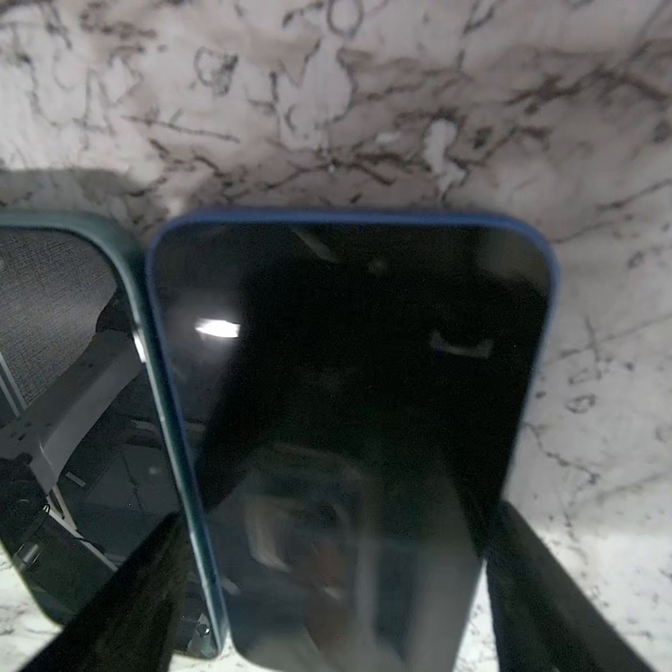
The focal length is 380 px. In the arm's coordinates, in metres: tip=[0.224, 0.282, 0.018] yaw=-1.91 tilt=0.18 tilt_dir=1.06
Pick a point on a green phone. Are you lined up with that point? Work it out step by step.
Green phone: at (22, 378)
Spot straight below the gripper: (308, 533)
Error right in the image ≈ -0.068 m
Error up in the image ≈ 0.036 m
Image right, in the arm's axes = (cos(yaw), sin(yaw)) = (cos(-1.91), sin(-1.91)) = (-0.333, -0.943)
Image up, in the arm's axes = (-sin(yaw), cos(yaw)) = (0.943, -0.333)
Move = error right × image right + error up × image up = -0.068 × (-0.333, -0.943) + 0.036 × (0.943, -0.333) = (0.057, 0.052) m
New position = tip + move = (0.224, 0.282) + (0.057, 0.052) = (0.281, 0.334) m
Distance to move = √(0.057² + 0.052²) = 0.077 m
Lined up (within 0.02 m)? 0.077 ≥ 0.02, so no
